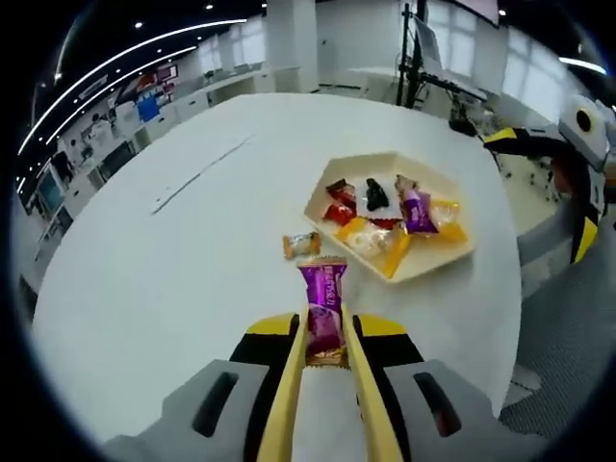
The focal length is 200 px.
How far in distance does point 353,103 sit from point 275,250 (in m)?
0.615

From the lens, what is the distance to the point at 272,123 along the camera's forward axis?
0.492m

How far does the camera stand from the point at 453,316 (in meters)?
0.161

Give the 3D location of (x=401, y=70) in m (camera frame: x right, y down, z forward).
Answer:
(0.623, -1.246, 1.163)

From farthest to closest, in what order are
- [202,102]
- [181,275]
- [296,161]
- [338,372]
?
[202,102]
[296,161]
[181,275]
[338,372]

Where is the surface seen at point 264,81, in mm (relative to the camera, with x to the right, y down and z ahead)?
(-856, -2128, 2299)

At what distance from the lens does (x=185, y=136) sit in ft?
1.789

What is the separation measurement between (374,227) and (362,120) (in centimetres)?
39.4

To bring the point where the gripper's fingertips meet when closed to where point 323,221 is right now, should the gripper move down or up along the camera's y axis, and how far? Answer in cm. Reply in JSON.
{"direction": "up", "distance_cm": 5.8}

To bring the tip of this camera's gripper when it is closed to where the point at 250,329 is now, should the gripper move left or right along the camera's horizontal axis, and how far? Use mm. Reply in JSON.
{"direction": "left", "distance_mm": 32}

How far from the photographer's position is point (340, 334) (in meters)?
0.112

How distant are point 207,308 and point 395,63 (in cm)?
463.3

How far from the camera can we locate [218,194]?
0.298 m

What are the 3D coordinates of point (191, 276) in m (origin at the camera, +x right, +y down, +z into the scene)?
(-0.159, 0.059, 0.202)

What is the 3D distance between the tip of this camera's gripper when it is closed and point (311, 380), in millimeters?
79

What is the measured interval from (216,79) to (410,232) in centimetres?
514.2

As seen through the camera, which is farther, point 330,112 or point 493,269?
point 330,112

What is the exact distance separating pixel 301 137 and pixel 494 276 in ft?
1.437

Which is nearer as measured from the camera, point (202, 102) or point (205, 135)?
point (205, 135)

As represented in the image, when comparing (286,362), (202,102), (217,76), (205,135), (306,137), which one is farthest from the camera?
(217,76)

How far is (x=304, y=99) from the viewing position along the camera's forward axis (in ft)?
2.181

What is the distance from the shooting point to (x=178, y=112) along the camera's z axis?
1478 mm

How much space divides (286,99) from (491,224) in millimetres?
794

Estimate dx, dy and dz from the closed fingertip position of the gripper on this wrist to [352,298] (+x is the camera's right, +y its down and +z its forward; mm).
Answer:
(31, 17, 61)

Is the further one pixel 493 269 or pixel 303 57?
pixel 303 57

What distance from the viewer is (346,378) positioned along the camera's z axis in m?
0.136

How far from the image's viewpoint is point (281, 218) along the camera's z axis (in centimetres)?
25.7
